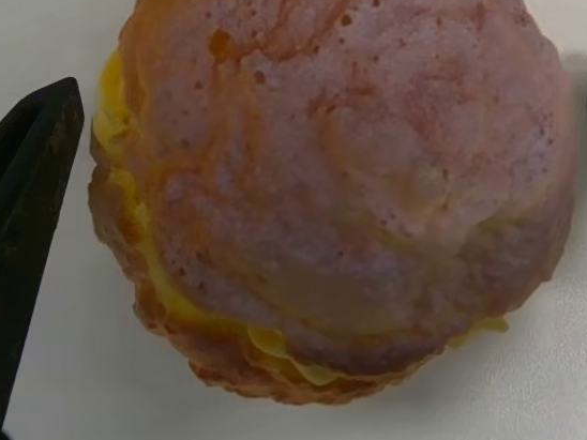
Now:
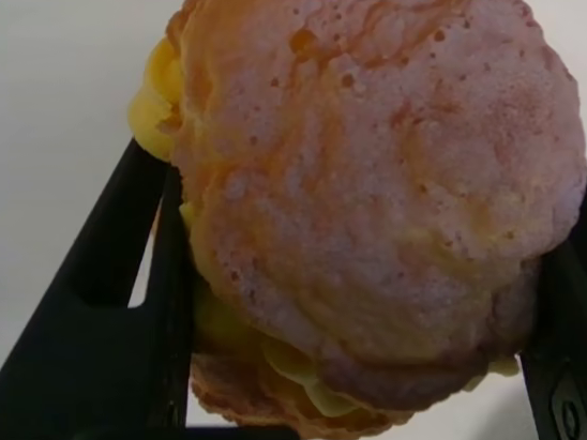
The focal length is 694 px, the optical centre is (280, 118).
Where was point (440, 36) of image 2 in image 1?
moved
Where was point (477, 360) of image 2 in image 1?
on the gripper
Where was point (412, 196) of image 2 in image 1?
moved
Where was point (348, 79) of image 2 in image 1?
moved
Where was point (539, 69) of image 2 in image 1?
on the gripper
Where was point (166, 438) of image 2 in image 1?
on the gripper
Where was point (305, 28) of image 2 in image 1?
moved
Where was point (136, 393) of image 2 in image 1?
on the gripper
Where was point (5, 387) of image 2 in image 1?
on the gripper
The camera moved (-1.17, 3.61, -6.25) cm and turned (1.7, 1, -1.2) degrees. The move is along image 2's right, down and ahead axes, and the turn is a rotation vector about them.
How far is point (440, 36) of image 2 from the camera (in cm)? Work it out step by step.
In image 1: it moved, so can't triangulate
Depth by eye ≈ 9.2 cm
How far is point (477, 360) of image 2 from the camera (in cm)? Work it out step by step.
In image 1: it moves with the camera, so can't triangulate
Depth by eye ≈ 9.0 cm
